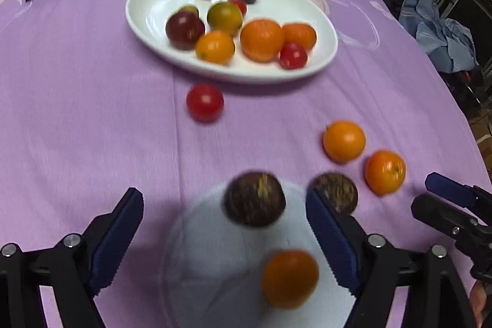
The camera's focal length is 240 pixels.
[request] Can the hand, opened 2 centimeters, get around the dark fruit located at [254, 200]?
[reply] No
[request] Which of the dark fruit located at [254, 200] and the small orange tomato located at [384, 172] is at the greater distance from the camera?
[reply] The small orange tomato
